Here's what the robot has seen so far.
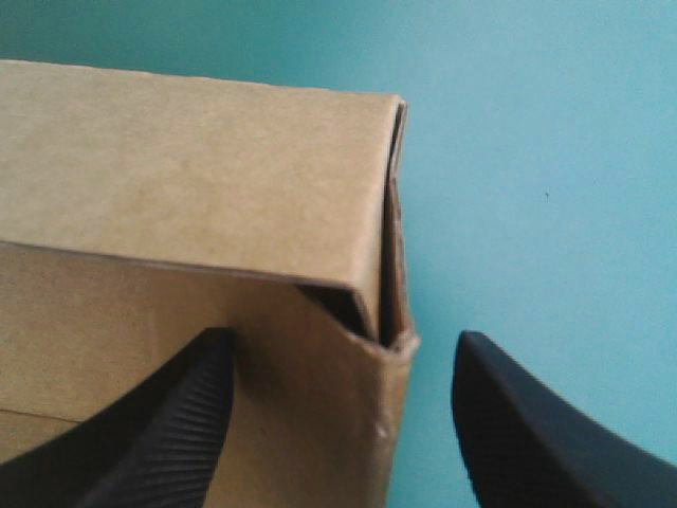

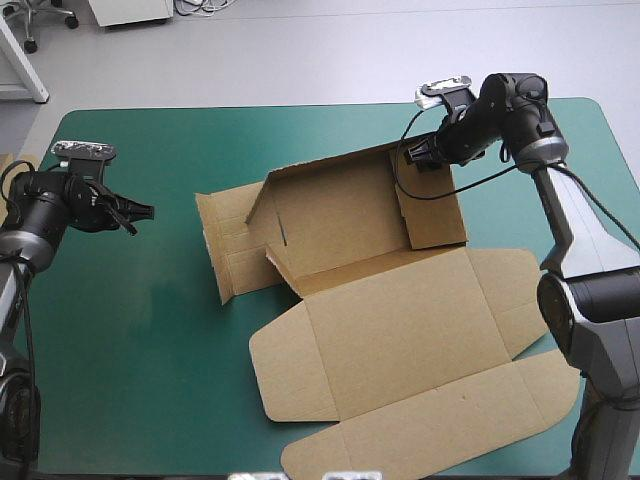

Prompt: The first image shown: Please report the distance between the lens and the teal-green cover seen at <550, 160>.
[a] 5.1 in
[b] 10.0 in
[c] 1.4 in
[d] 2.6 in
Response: b

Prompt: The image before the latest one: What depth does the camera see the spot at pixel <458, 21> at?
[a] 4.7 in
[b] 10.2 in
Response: b

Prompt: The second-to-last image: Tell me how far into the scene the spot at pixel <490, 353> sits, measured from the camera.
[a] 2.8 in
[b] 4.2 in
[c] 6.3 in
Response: b

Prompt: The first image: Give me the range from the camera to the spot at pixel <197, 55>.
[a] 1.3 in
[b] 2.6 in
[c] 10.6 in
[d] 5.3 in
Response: c

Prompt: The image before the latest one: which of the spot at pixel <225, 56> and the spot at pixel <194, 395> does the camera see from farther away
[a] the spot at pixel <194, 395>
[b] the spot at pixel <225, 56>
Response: b

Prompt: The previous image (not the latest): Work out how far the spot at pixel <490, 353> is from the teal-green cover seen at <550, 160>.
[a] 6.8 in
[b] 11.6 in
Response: a

